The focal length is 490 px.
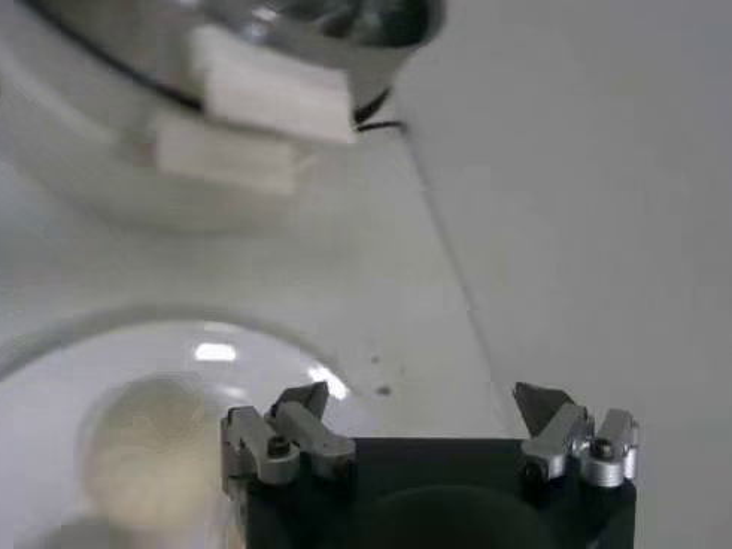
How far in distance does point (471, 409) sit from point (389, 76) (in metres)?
0.328

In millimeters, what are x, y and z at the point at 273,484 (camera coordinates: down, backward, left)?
(61, -144, 27)

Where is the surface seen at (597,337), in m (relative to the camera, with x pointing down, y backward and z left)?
(0.060, -0.445, -0.219)

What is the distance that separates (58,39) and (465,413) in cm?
42.4

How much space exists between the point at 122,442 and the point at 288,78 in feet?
0.703

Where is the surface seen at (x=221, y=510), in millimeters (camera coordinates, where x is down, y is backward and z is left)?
(153, -322, 93)

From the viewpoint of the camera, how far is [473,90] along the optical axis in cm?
54.6

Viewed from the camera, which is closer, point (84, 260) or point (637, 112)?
point (84, 260)

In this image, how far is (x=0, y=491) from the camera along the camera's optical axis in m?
0.266

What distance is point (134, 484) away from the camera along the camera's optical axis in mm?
274

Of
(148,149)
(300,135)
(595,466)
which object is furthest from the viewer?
(148,149)

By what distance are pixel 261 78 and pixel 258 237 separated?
0.218 meters

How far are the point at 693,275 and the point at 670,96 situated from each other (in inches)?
5.81

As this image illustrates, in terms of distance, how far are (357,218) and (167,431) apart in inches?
11.71

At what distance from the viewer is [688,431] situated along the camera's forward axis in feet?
1.262

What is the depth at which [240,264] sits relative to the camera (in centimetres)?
42.0

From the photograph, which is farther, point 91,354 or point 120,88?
point 91,354

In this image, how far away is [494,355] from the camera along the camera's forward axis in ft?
1.771

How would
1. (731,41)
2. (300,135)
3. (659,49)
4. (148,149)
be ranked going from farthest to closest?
(659,49)
(731,41)
(148,149)
(300,135)

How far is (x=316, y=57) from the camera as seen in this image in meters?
0.255

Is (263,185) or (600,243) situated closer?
(263,185)

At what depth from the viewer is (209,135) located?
0.280 meters

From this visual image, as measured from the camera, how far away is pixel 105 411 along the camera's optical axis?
1.005 feet
